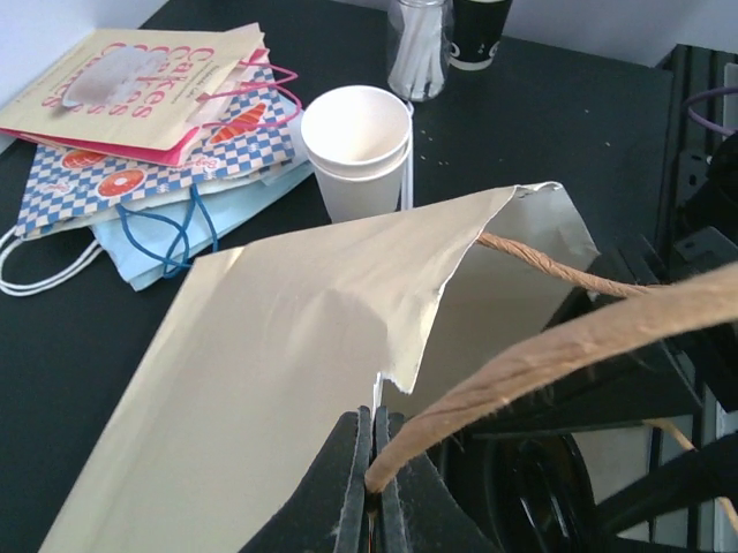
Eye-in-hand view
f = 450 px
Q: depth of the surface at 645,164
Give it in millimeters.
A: Around 500mm
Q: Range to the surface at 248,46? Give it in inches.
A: Around 21in
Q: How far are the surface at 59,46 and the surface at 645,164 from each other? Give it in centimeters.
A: Around 73cm
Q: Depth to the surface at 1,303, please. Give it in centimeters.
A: Around 42cm
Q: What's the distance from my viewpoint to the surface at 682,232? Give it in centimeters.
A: Around 44cm
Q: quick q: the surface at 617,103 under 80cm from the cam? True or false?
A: True
